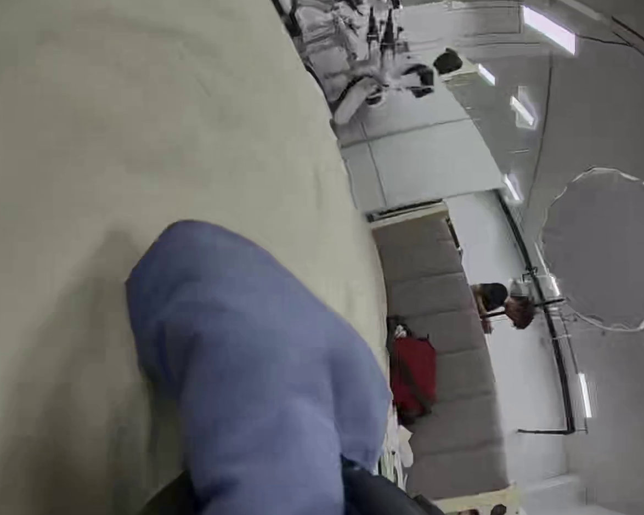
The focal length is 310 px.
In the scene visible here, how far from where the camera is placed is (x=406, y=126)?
342.7 cm

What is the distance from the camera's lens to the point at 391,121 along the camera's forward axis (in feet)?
11.572

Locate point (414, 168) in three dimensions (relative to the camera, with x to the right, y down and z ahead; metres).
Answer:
(0.969, -0.940, 3.129)

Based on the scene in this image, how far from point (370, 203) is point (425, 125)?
1277 millimetres

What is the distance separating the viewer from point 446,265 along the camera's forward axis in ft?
4.033

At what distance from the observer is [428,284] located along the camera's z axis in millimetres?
1195

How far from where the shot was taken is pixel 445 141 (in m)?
3.183

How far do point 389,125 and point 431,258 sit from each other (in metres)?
2.751

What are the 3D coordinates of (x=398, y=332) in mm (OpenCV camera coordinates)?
(270, 253, 1046)

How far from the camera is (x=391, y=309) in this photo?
117.4 centimetres

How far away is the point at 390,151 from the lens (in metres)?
3.322

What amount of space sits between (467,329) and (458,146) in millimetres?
2714

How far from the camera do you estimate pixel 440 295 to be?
1.150m

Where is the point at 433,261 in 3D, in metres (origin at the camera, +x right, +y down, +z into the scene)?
(0.464, 0.007, 1.257)

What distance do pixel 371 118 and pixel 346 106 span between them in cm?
130.9

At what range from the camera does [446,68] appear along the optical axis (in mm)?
2211
